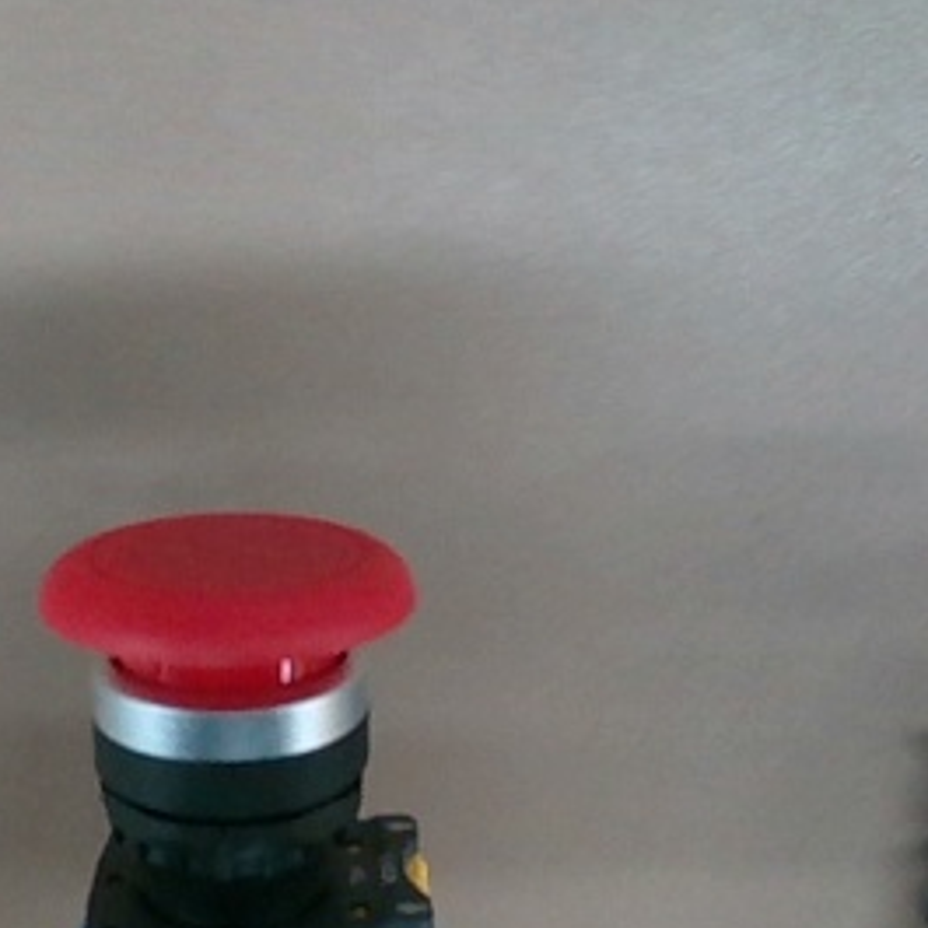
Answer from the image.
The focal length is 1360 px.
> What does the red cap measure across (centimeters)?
4
